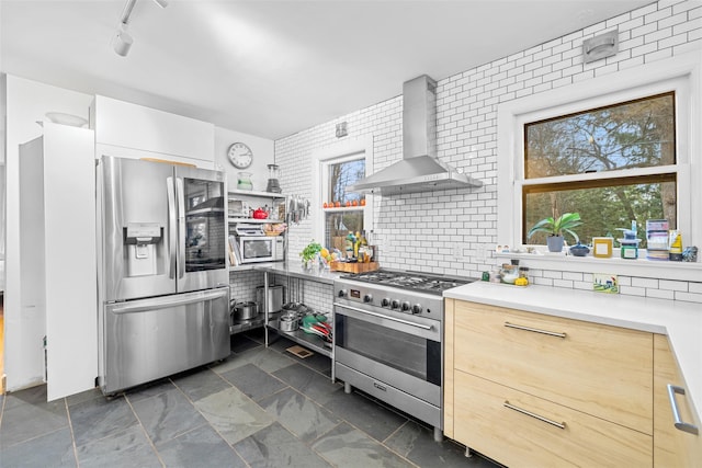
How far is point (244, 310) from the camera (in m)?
3.794
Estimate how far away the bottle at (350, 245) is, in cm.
314.6
